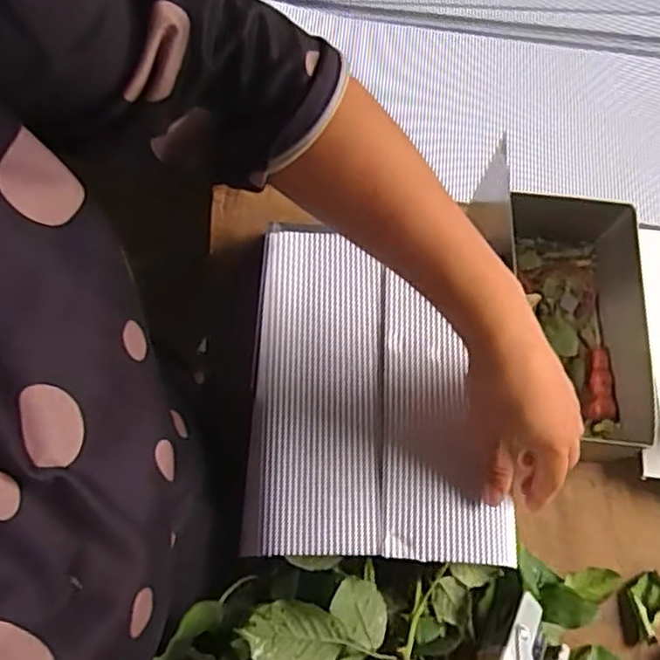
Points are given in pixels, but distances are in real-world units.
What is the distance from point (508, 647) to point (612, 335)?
346 mm

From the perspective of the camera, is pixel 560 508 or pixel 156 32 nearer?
pixel 156 32

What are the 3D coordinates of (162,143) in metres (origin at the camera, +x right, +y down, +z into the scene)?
(-0.081, -0.090, 0.333)

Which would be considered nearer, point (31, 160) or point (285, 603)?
point (31, 160)

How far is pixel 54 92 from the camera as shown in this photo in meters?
0.273

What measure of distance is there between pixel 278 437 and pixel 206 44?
226 millimetres

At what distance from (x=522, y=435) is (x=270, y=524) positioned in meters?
0.154

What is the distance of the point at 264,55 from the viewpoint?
1.018 ft

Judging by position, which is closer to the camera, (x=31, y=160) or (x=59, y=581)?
(x=59, y=581)

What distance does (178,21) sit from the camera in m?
0.280

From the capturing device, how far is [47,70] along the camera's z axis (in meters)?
0.264

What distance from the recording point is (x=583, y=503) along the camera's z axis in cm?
57.3

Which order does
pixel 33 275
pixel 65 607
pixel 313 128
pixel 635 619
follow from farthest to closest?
pixel 635 619 > pixel 313 128 > pixel 33 275 > pixel 65 607

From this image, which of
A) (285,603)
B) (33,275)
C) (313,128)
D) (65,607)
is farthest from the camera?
(285,603)

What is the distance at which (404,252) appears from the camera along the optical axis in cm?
35.5

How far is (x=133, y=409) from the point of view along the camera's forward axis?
0.307 meters

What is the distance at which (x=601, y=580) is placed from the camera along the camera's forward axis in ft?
1.443

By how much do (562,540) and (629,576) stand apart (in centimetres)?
5.8

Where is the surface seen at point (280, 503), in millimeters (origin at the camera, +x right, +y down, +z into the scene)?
(-29, 103, 409)

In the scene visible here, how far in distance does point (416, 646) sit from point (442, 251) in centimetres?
22.2

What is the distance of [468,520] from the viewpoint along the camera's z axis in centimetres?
40.3

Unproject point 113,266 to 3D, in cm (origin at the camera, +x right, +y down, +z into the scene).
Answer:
(-10.0, -2.9, 32.0)

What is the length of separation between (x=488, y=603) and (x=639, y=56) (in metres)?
0.625
